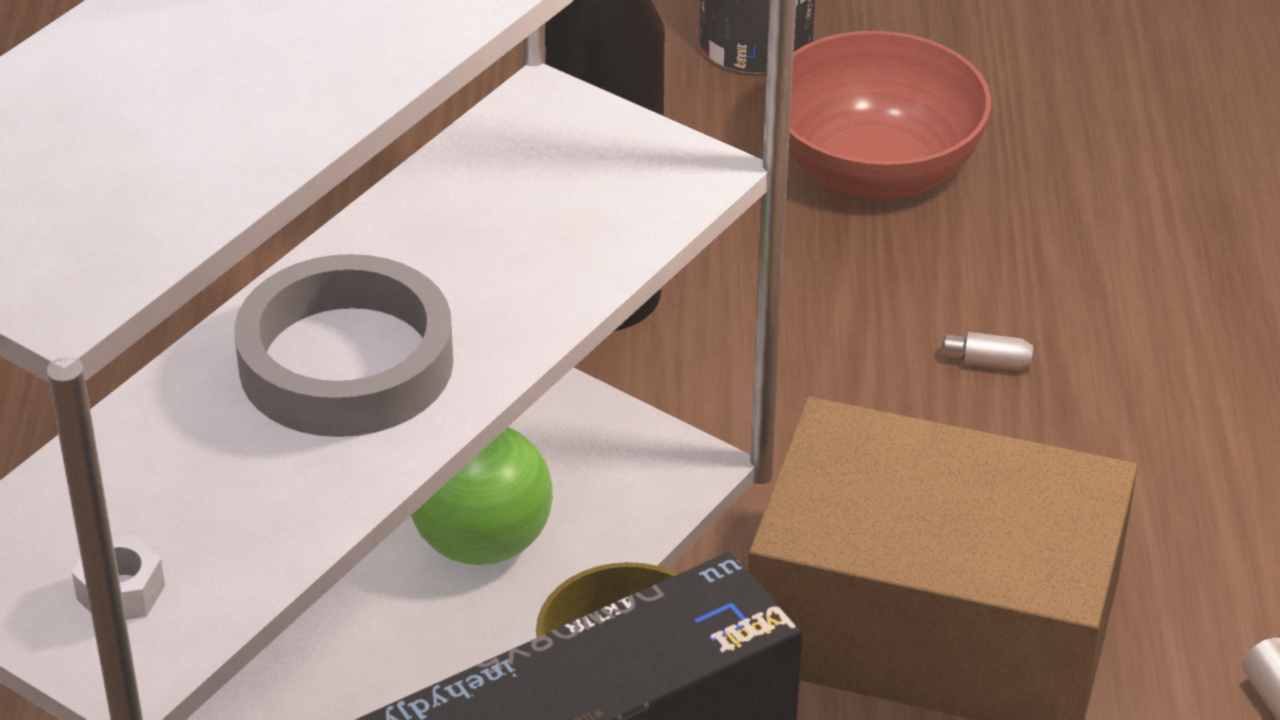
How far back from the lens is pixel x=18, y=31 in meters? 1.86
The plug seen at x=989, y=351 is how far from the camera in meters? 1.61
distance camera the bowl seen at x=884, y=113
(in meters) 1.79
Judging from the image, how far is pixel x=985, y=192 from the bowl seen at x=884, y=113 in meters? 0.09
How far back from the lens is the box seen at x=944, y=562 in meters? 1.39
whats closer to the camera pixel x=985, y=192 or pixel x=804, y=602 pixel x=804, y=602
Would you say pixel x=335, y=715 or pixel x=281, y=167 is farther from the camera? pixel x=335, y=715
What depth does the camera see pixel x=497, y=334 at in meters? 1.32
